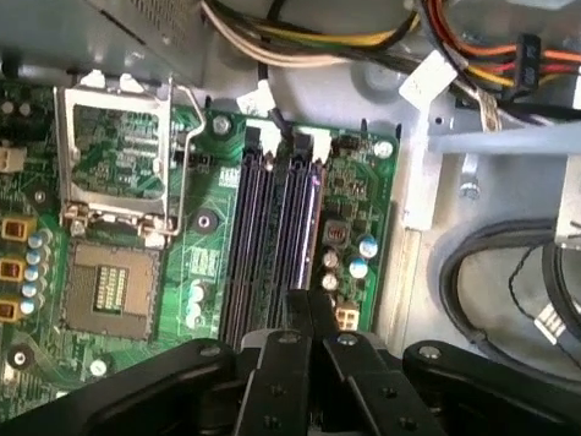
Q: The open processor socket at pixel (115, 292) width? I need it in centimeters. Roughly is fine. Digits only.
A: 4
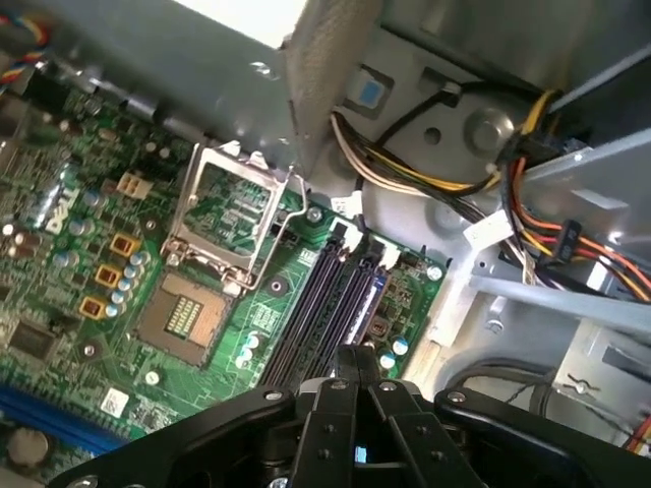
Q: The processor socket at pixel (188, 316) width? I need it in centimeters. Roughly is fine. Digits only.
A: 4
